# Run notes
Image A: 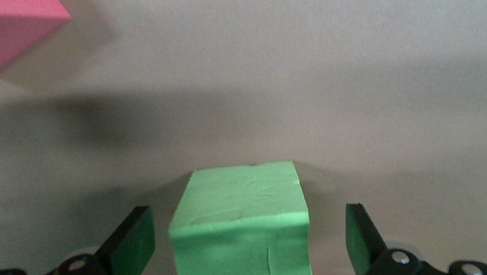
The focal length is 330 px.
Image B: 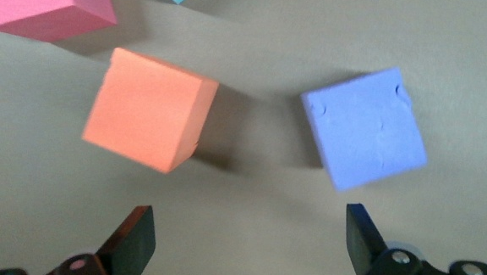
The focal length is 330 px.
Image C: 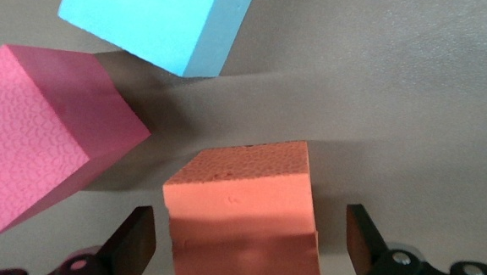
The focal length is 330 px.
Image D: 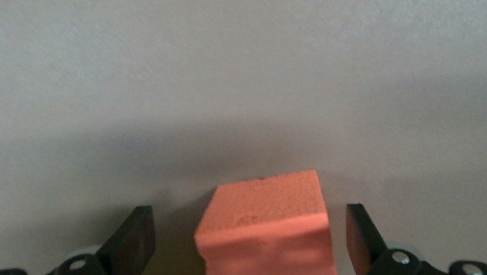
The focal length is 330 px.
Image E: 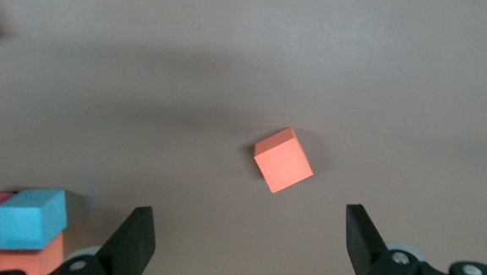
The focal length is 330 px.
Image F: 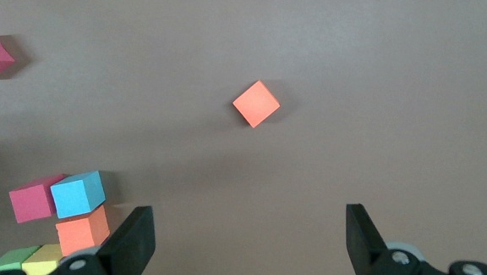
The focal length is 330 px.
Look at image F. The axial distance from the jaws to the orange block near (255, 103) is 16.5 in.
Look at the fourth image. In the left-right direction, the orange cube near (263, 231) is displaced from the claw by 0.3 in to the right.
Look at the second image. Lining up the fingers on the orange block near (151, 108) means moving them 2.5 in to the left and 1.7 in up.
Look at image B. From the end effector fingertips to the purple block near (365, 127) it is 3.5 in.
